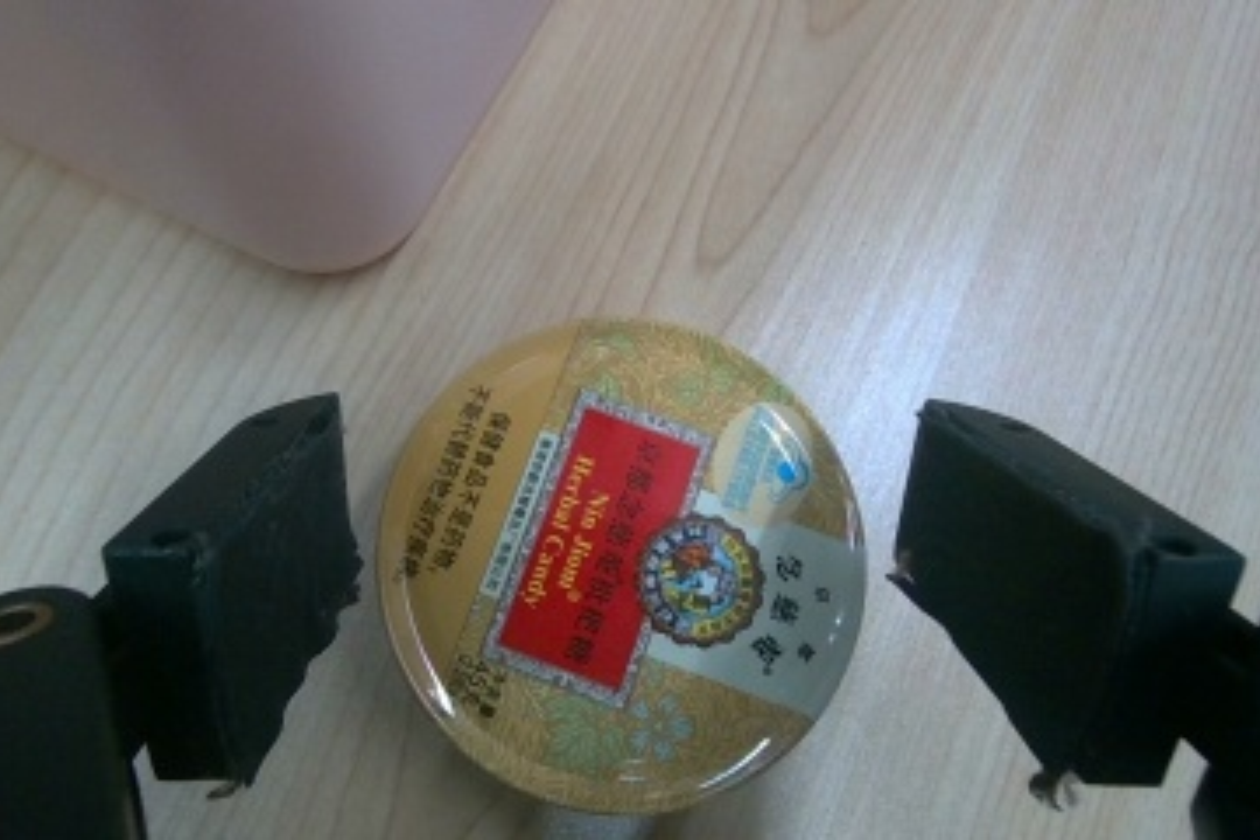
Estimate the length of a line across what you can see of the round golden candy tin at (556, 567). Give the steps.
True size ≈ 6.3 cm
Opposite edges: (379, 567), (862, 567)
Apparent size = 862 - 379 = 483 px
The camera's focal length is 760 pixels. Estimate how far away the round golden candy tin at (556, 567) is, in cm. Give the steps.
Depth = focal length × true size / apparent size = 760 × 6.3 / 483 = 9.9 cm
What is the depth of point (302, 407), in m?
0.092
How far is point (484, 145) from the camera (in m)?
0.148
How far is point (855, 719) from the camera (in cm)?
12.5
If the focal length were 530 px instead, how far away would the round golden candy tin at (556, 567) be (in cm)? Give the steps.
Depth = focal length × true size / apparent size = 530 × 6.3 / 483 = 6.9 cm
